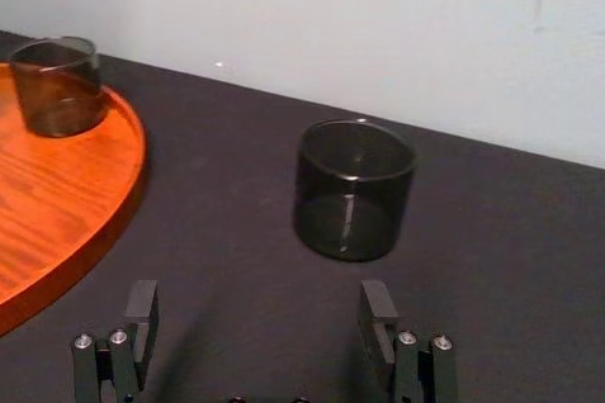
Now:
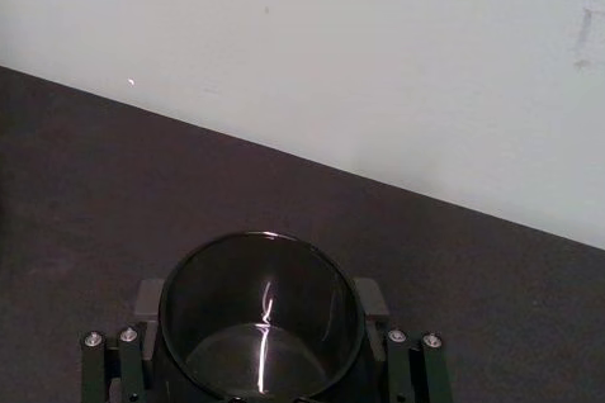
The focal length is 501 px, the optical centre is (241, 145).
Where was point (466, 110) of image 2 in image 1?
[464, 67]
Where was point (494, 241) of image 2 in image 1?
[487, 157]
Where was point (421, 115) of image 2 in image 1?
[434, 73]
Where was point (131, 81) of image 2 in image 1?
[218, 64]
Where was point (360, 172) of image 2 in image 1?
[391, 120]
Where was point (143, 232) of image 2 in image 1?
[245, 149]
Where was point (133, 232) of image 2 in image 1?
[238, 149]
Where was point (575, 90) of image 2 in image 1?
[535, 48]
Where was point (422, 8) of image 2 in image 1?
out of view
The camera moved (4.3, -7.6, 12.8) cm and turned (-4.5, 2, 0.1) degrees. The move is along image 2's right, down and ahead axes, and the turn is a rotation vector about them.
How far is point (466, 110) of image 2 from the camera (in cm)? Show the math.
Same point in image 1: (464, 67)
Lens distortion: small
With the camera's turn undone = (464, 67) rotated by (4.5, -2, -0.1) degrees = (446, 27)
Parallax in y = 27 - 110 = -83 px
Pixels from centre = 27 - 145 = -118 px
Depth = (focal length * move down - pixels from centre * move ahead) / parallax = (501 * (-7.6) - (-118) * 12.8) / (-83) = (-3807.6 - (-1510.4)) / (-83) = -2297.2 / (-83) = 27.7 cm
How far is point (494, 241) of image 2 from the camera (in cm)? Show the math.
Same point in image 1: (487, 157)
Lens distortion: small
With the camera's turn undone = (487, 157) rotated by (4.5, -2, -0.1) degrees = (466, 117)
Parallax in y = 117 - 241 = -124 px
Pixels from centre = 117 - 145 = -28 px
Depth = (focal length * move down - pixels from centre * move ahead) / parallax = (501 * (-7.6) - (-28) * 12.8) / (-124) = (-3807.6 - (-358.4)) / (-124) = -3449.2 / (-124) = 27.8 cm
